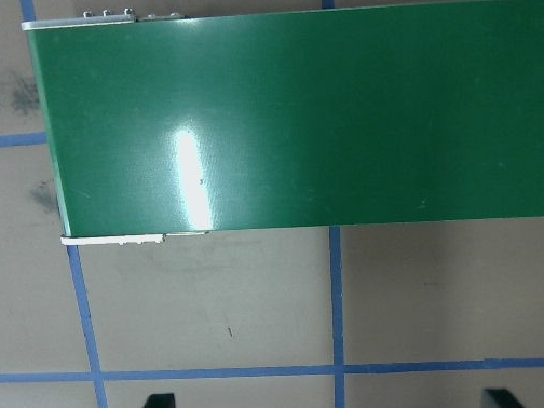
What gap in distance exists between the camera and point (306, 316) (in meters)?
0.467

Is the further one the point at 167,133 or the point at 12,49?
the point at 12,49

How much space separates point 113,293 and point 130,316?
0.028 m

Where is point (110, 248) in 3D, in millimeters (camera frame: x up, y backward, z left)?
(-41, -464, 149)

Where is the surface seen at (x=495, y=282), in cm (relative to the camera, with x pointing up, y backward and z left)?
(-7.1, -44.5, -20.4)

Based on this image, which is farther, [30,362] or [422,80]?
[30,362]

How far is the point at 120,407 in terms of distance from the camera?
506mm

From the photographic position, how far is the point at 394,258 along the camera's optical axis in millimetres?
447

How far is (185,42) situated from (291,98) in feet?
0.271

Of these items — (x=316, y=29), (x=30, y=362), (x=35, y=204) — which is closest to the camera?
(x=316, y=29)

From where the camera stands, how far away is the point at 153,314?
0.478 meters

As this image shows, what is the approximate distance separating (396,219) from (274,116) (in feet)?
0.384

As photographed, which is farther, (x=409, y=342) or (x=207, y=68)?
(x=409, y=342)

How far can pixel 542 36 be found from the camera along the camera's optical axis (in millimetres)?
335

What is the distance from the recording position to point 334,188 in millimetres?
365

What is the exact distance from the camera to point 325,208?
14.51 inches

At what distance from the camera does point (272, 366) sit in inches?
18.99

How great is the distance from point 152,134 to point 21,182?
167mm

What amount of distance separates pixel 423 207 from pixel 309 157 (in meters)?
0.092

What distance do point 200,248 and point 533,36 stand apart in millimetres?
312

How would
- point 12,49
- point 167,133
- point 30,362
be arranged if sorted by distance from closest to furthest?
point 167,133, point 12,49, point 30,362

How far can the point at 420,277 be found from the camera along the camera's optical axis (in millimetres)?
449

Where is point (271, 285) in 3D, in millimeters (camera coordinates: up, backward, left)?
(-76, -462, 0)
